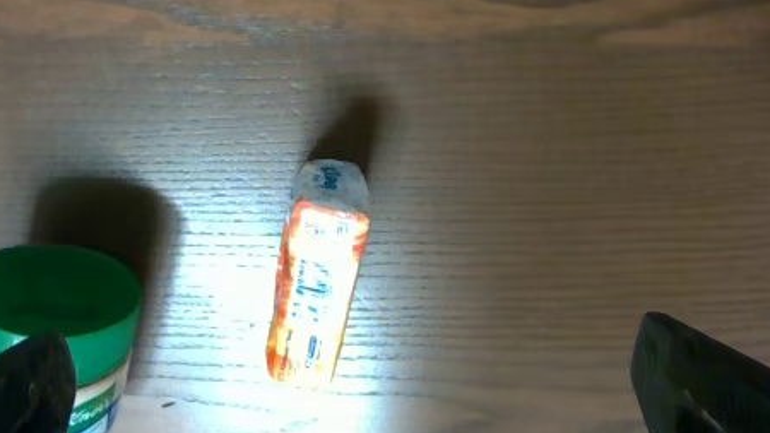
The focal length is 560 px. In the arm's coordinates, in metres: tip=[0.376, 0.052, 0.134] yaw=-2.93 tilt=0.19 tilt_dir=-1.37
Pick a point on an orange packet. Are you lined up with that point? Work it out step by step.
Orange packet: pixel (324, 238)
Going straight down, the gripper lands at: (341, 204)
Gap right in the picture ≈ -0.005 m
Gap up in the picture ≈ -0.011 m
Picture right, in the arm's axes = (cos(yaw), sin(yaw)) = (cos(-2.93), sin(-2.93)) = (-0.978, -0.210)
Picture up, in the arm's axes = (-sin(yaw), cos(yaw)) = (0.210, -0.978)
Move = gap right × picture right + gap up × picture up = -0.005 × (-0.978, -0.210) + (-0.011) × (0.210, -0.978) = (0.003, 0.012) m
New position = tip + move = (0.376, 0.052) + (0.003, 0.012) = (0.379, 0.064) m
Length of the move = √(0.003² + 0.012²) = 0.012 m
Lined up (within 0.02 m)? 0.012 < 0.02, so yes
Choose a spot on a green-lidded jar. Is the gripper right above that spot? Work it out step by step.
Green-lidded jar: pixel (31, 290)
Going straight down, the gripper lands at: (341, 204)
Gap right in the picture ≈ -0.116 m
Gap up in the picture ≈ -0.039 m
Picture right, in the arm's axes = (cos(yaw), sin(yaw)) = (cos(-2.93), sin(-2.93)) = (-0.978, -0.210)
Picture up, in the arm's axes = (-sin(yaw), cos(yaw)) = (0.210, -0.978)
Move = gap right × picture right + gap up × picture up = -0.116 × (-0.978, -0.210) + (-0.039) × (0.210, -0.978) = (0.105, 0.063) m
New position = tip + move = (0.376, 0.052) + (0.105, 0.063) = (0.481, 0.115) m
Length of the move = √(0.105² + 0.063²) = 0.122 m
Lined up (within 0.02 m)? 0.122 ≥ 0.02, so no
